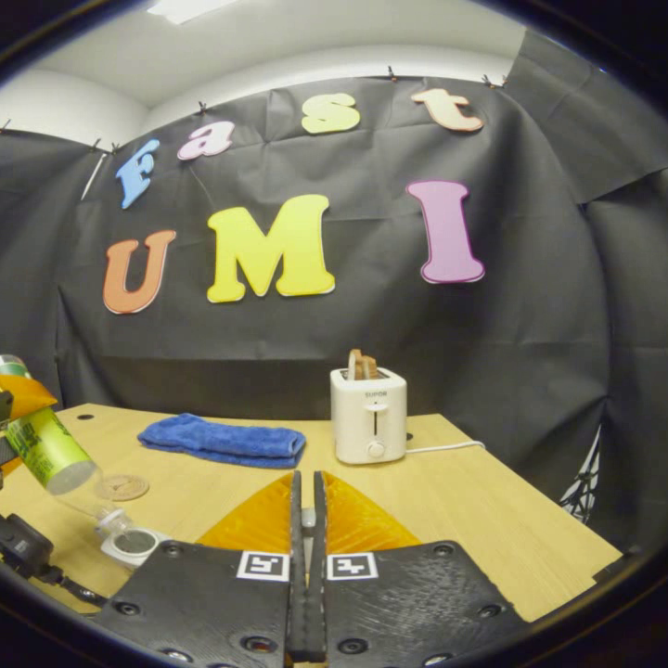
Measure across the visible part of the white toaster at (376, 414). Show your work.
Real span ≈ 12.7 cm
Endpoints: (331, 416), (405, 414)
Span in pixels = sqrt((405 - 331)^2 + (416 - 414)^2) = 74 px
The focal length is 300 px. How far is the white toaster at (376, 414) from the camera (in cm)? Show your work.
Depth = focal length * real span / span in pixels = 300 * 12.7 / 74 = 51.5 cm
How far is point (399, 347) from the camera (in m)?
0.69
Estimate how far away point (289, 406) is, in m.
0.75
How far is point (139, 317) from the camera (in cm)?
83.3
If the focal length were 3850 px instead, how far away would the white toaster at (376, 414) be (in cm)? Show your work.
Depth = focal length * real span / span in pixels = 3850 * 12.7 / 74 = 660.7 cm
